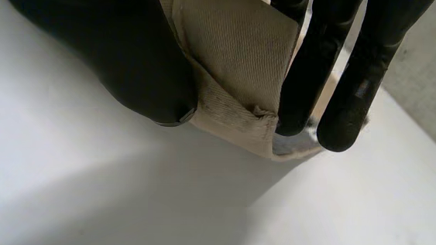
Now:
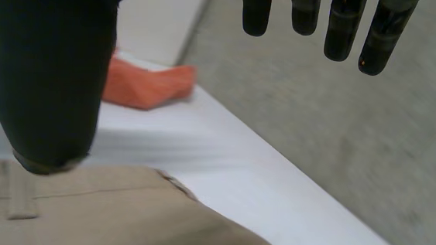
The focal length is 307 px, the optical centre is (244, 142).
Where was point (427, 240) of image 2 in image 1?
[409, 74]
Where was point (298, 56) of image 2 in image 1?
out of view
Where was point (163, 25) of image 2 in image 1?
out of view
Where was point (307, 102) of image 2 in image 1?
out of view
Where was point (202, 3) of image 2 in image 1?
out of view
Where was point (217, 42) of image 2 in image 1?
out of view
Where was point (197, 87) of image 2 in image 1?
out of view
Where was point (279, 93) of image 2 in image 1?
out of view
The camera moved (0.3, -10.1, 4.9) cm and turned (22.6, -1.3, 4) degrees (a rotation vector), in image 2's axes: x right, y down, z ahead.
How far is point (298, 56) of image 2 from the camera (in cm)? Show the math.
In image 1: out of view, so can't triangulate
Depth ≈ 73.8 cm
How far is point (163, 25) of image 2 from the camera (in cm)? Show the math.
In image 1: out of view, so can't triangulate
Depth ≈ 86.2 cm
